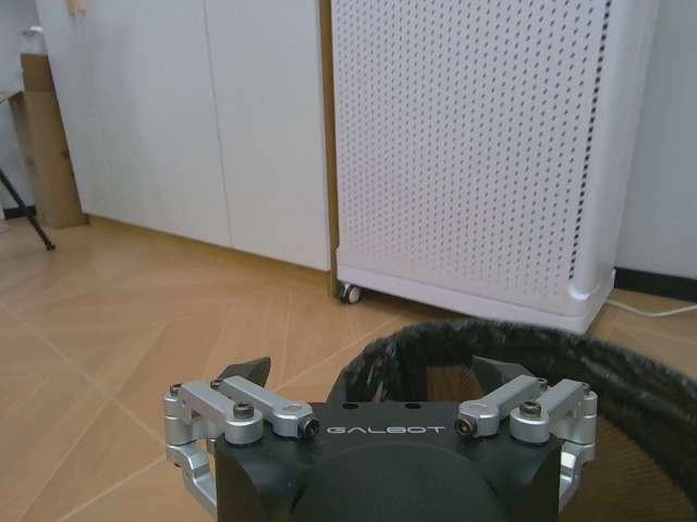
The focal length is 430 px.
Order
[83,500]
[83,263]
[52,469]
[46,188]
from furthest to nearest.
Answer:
[46,188], [83,263], [52,469], [83,500]

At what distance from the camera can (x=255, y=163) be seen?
1.12m

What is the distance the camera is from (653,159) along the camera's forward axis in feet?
3.22

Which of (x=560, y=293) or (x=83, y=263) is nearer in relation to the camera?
(x=560, y=293)

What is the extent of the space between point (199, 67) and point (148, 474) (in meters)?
1.03

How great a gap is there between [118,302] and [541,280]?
99.6 centimetres

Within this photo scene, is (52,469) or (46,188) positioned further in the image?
(46,188)

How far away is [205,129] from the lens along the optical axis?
1.21 meters

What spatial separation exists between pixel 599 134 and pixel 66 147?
2081 mm

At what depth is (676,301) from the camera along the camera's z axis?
3.294 feet

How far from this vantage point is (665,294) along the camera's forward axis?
1025mm

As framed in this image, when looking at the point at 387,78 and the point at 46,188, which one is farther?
the point at 46,188

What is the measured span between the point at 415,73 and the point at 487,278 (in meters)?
0.40

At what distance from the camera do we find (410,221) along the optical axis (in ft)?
2.88

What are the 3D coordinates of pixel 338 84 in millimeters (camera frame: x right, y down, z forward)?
(-26, -389, 900)

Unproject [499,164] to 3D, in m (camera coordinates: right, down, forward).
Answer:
(0.254, -0.177, 0.730)

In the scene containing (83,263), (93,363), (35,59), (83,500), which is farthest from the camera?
(35,59)

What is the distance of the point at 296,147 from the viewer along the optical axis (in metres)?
1.01

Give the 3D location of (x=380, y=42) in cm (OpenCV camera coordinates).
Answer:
(5.7, -43.1, 81.3)

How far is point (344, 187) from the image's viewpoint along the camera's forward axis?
0.96m

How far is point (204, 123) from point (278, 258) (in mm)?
444

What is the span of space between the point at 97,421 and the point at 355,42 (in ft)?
2.67

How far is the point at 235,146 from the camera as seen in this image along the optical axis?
114.8 cm
